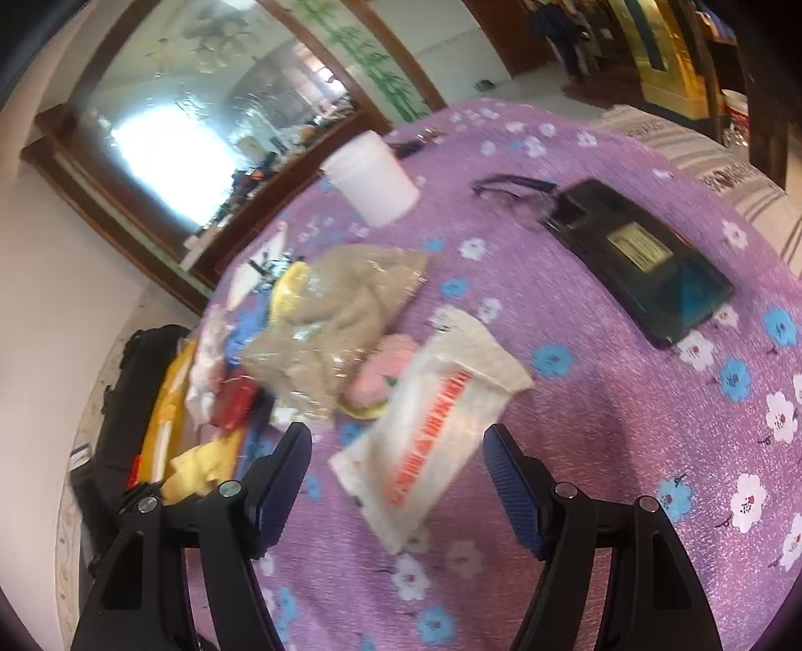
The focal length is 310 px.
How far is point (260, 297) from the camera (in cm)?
31.7
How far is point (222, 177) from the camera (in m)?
1.213
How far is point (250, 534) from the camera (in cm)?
6.0
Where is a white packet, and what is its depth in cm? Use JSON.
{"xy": [460, 380], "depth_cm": 14.9}
